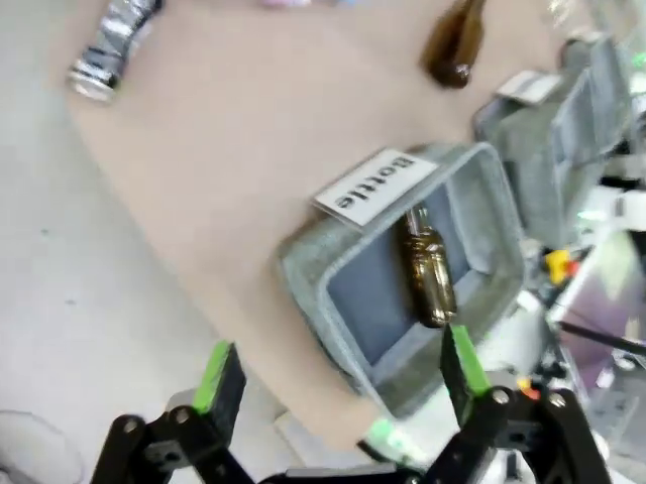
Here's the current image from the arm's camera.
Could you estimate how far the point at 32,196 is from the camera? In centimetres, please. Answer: about 86.1 cm
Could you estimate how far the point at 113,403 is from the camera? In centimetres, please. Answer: about 107.6 cm
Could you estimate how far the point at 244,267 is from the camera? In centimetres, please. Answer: about 34.8 cm
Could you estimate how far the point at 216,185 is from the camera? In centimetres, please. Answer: about 32.3 cm
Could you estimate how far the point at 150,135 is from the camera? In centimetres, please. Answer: about 28.7 cm
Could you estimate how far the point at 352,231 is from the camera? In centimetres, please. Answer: about 32.0 cm
